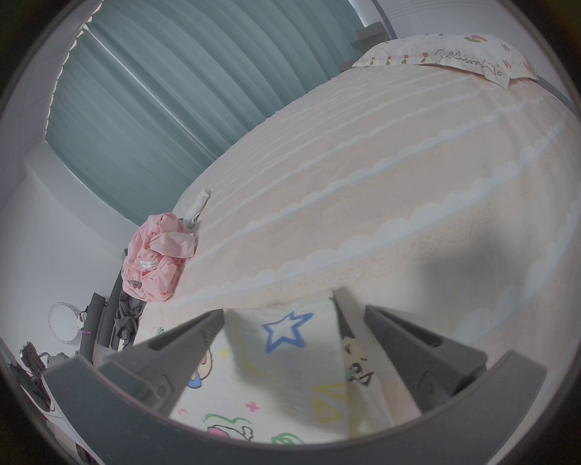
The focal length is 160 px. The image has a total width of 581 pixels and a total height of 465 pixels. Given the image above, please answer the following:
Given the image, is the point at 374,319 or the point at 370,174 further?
the point at 370,174

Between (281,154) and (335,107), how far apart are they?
0.644ft

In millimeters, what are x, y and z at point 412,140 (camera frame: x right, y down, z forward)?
(135, -102, 130)

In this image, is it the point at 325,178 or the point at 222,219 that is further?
the point at 222,219

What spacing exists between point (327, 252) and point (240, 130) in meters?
1.387

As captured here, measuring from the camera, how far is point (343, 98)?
328mm

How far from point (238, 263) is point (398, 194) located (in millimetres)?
180

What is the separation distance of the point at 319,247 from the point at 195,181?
132.8 cm

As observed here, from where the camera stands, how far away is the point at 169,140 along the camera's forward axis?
104.7 centimetres

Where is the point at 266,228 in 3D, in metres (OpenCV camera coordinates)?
(-0.029, -0.005, 0.188)

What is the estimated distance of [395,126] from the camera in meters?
0.158

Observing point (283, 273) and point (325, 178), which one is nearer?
point (283, 273)

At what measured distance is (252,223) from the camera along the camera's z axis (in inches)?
8.32

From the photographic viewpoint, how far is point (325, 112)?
0.326 metres

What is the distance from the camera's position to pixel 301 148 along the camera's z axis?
0.265 meters

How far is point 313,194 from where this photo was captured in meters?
0.173

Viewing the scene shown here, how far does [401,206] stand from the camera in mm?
105

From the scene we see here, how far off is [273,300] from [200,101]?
4.864ft

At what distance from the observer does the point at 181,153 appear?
3.804ft

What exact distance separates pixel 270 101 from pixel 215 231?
1.219m

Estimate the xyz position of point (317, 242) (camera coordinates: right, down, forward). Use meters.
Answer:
(0.024, 0.008, 0.134)

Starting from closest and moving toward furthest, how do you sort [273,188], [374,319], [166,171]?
[374,319], [273,188], [166,171]

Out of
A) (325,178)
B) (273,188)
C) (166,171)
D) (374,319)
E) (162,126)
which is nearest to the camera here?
(374,319)
